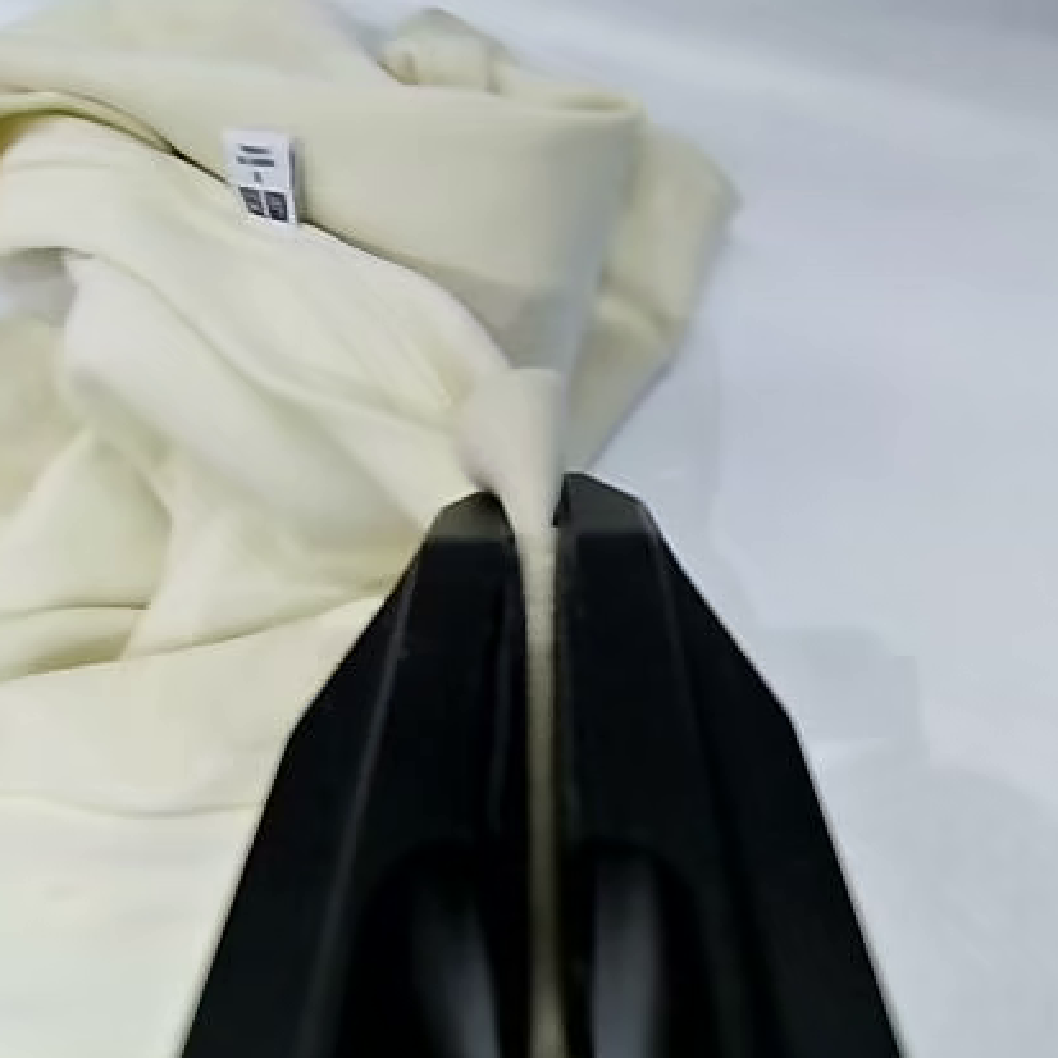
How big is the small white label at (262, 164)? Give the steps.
Actual size ≈ 1.5 cm
Edge pixels: (262, 131), (262, 216)
Apparent size = 216 − 131 = 85 px
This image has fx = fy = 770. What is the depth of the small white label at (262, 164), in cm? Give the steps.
Distance from the camera = focal length × actual size / apparent size = 770 × 1.5 / 85 = 13.6 cm
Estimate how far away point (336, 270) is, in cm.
12.6
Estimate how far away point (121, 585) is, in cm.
13.1
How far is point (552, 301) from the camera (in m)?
0.144
